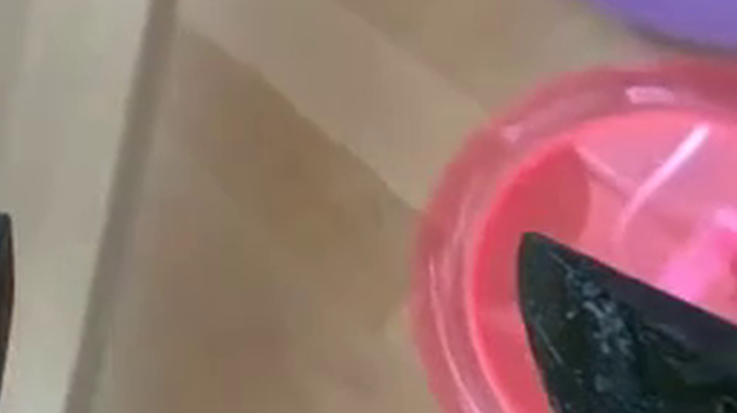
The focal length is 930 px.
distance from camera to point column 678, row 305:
9.0 cm.
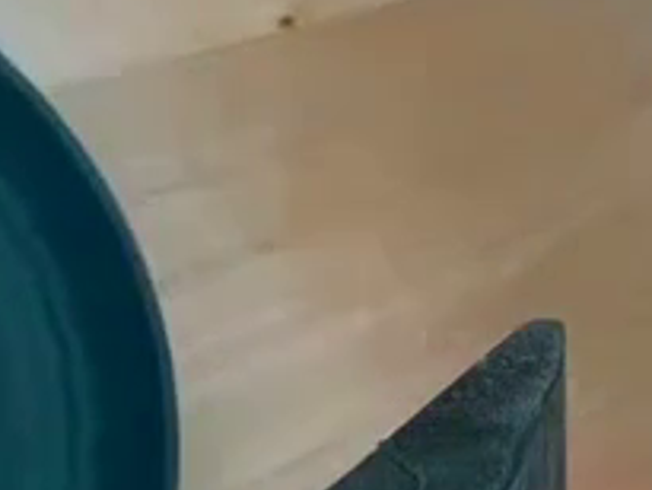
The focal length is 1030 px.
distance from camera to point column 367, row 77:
25.5 cm.
